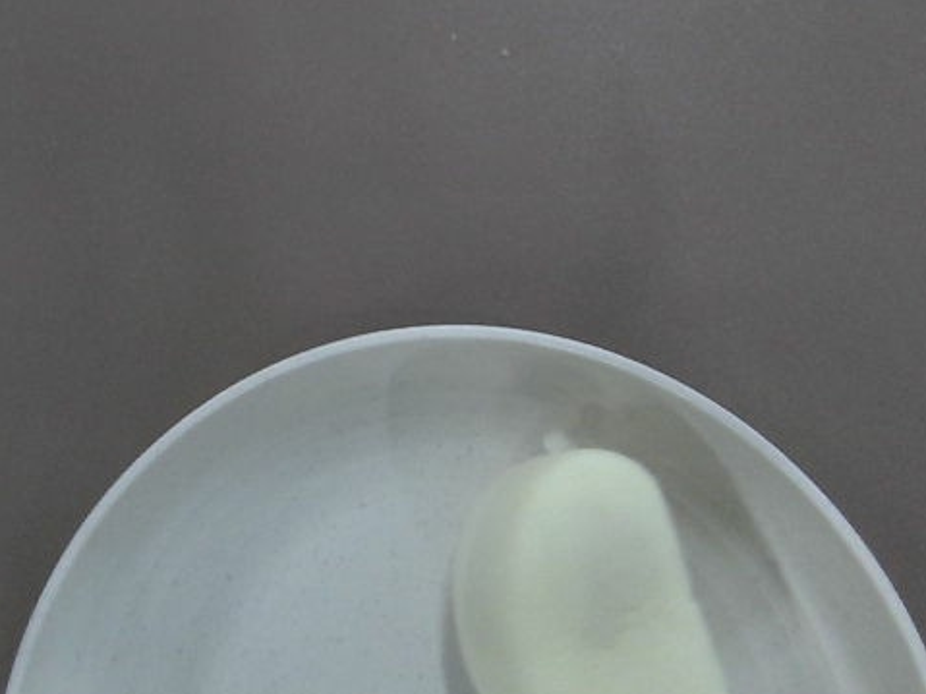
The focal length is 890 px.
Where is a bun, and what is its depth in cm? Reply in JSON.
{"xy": [592, 600], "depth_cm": 20.3}
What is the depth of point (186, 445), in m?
0.200
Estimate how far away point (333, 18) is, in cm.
24.8
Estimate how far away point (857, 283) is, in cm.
21.7
